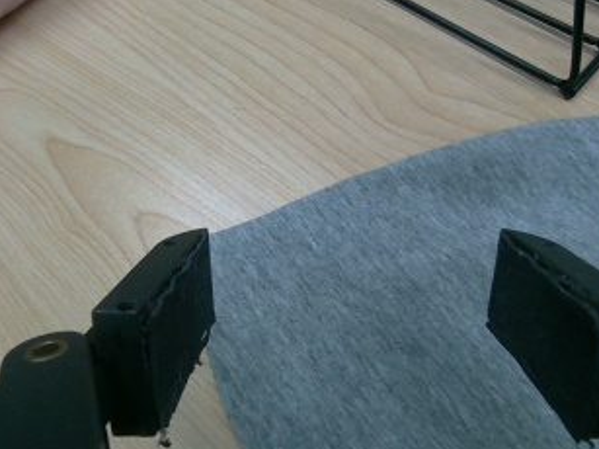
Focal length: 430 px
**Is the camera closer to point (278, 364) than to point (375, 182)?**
Yep.

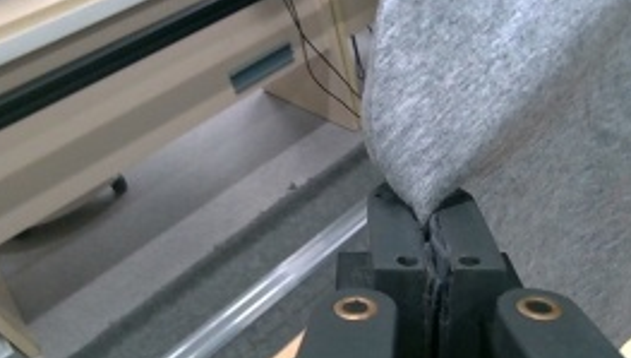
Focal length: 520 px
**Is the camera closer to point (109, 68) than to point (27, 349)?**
Yep.

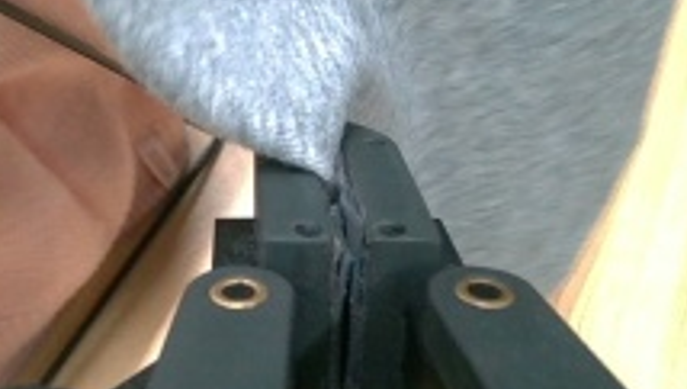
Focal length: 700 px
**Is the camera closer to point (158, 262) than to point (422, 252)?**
Nope.

